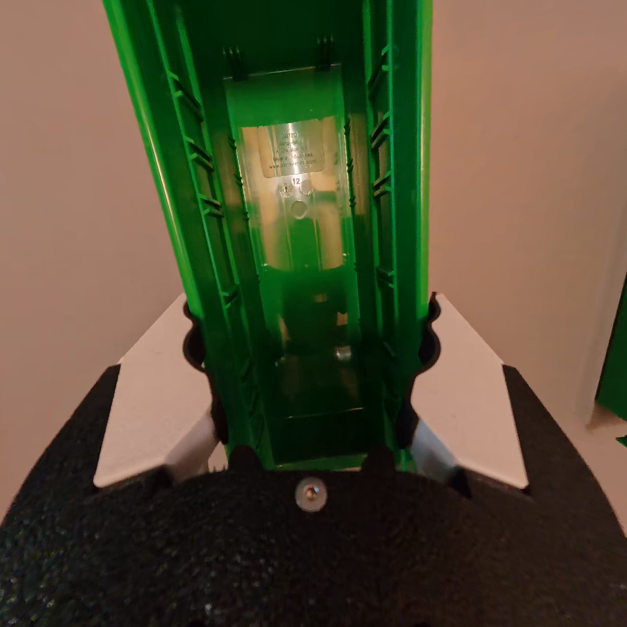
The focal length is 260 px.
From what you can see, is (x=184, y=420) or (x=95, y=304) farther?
(x=95, y=304)

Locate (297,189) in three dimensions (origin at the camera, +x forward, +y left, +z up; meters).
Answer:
(0.175, 0.010, 0.083)

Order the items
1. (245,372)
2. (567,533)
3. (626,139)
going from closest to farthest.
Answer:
(567,533), (245,372), (626,139)

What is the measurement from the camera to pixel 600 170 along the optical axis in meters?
0.194

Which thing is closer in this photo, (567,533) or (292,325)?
(567,533)

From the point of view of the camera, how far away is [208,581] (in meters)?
0.040

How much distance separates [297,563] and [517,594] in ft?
0.108

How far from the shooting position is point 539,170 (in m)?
0.193

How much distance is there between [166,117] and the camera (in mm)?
101

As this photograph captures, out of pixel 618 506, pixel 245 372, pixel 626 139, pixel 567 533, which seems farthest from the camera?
pixel 618 506

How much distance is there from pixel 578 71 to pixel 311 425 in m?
0.310

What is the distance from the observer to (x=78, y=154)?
0.597 feet

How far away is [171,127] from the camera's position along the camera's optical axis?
0.343 feet

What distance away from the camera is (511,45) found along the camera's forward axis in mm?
172

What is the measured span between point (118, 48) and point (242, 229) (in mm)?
90

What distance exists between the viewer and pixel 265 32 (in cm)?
13.3

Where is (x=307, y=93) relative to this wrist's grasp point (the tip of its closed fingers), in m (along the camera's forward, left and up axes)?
(0.010, 0.004, 0.121)

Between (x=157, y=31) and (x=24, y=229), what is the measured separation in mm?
186

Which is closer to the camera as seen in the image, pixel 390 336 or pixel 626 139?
pixel 390 336

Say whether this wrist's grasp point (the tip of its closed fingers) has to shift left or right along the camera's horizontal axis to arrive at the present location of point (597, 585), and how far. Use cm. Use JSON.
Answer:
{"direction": "right", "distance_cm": 4.6}

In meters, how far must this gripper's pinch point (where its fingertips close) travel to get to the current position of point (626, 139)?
0.253

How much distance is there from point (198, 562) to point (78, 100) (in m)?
0.262

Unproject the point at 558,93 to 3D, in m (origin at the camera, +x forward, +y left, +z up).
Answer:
(0.180, -0.168, 0.150)

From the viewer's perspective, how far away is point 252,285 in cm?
17.6

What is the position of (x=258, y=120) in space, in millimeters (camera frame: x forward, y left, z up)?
(166, 34, 122)

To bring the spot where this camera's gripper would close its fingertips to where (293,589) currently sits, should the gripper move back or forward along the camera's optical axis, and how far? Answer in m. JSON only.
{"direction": "back", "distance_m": 0.113}

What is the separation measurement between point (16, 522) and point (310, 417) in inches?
6.93
